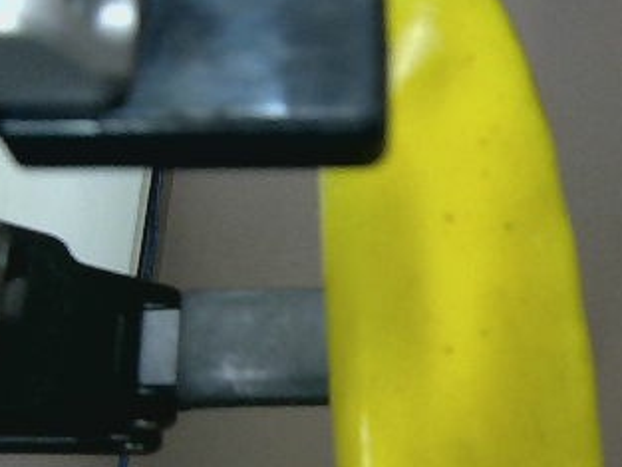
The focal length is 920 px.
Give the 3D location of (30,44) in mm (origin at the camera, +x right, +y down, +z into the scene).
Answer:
(-26, -17, 88)

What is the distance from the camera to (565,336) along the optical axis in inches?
4.64

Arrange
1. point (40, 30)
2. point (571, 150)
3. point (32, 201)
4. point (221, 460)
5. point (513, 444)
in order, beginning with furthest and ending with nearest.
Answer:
point (32, 201) > point (221, 460) > point (571, 150) > point (513, 444) > point (40, 30)

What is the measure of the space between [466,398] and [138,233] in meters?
0.525

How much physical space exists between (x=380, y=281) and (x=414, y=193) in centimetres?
1.2

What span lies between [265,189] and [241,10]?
17.86 inches

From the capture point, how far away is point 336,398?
4.79 inches

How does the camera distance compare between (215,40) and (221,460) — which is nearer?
(215,40)

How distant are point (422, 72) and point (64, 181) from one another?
1.956 feet

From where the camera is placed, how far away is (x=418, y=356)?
0.377ft

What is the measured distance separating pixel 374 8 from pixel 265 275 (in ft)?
1.467

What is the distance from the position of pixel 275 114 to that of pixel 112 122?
1.6 cm

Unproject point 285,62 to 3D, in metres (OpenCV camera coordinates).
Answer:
(-0.003, -0.017, 0.095)

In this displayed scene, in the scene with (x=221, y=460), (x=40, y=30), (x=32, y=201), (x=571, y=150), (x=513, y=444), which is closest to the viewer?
(x=40, y=30)

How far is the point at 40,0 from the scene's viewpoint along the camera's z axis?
3.48 inches

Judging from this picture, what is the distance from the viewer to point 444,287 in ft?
0.379

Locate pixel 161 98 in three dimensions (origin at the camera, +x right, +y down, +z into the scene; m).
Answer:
(-0.015, -0.014, 0.095)

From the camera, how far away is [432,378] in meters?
0.114

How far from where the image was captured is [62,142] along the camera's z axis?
0.098m

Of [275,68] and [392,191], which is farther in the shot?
[392,191]

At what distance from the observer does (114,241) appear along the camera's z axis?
63.9cm

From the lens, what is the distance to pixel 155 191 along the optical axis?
61.8 centimetres

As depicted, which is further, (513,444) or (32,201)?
(32,201)
